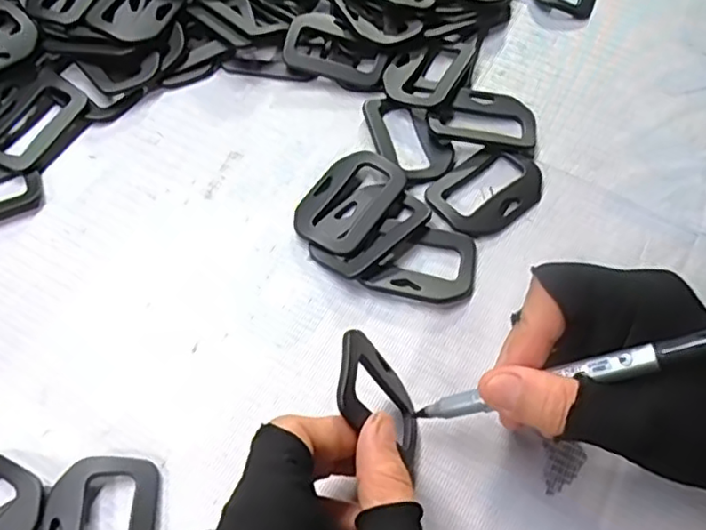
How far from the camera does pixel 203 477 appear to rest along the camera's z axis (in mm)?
262

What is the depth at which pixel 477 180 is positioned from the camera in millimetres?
338

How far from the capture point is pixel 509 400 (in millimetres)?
230

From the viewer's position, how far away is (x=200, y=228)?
323mm

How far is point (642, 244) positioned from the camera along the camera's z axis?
0.32m

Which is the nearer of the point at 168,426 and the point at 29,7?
the point at 168,426

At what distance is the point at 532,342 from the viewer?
23.6 cm

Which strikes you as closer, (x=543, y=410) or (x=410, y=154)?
(x=543, y=410)

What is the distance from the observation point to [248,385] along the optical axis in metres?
0.28

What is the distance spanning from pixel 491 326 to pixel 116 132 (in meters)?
0.23

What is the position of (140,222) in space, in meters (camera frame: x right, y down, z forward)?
(-0.110, -0.022, 0.325)

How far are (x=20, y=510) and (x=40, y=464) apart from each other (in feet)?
0.07

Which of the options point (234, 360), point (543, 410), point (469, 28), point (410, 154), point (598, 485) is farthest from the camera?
point (469, 28)

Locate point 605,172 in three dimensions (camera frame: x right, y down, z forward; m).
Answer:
(0.136, -0.050, 0.341)

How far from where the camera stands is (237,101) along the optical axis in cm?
36.6

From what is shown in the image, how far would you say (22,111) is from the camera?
1.169 ft

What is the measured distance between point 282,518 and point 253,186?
0.645 ft

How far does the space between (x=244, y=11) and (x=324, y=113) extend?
0.08m

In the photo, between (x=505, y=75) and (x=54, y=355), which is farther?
(x=505, y=75)

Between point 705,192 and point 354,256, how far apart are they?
0.630ft

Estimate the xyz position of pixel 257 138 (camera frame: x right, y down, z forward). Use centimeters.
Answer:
(-5.3, -7.1, 35.2)

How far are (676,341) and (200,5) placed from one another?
1.029 feet

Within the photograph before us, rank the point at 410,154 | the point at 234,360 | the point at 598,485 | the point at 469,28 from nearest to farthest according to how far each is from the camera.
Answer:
the point at 598,485
the point at 234,360
the point at 410,154
the point at 469,28
